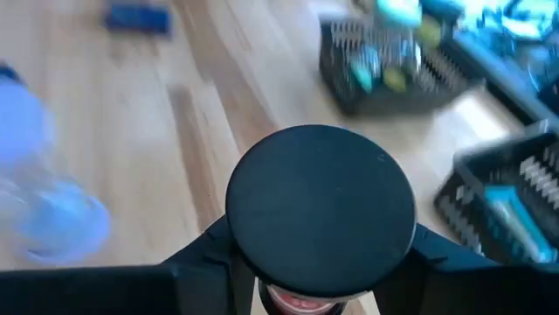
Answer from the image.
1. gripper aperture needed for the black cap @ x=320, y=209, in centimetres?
Around 4.6 cm, I'd say.
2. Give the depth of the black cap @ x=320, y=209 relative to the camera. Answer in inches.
Approximately 2.7 in.
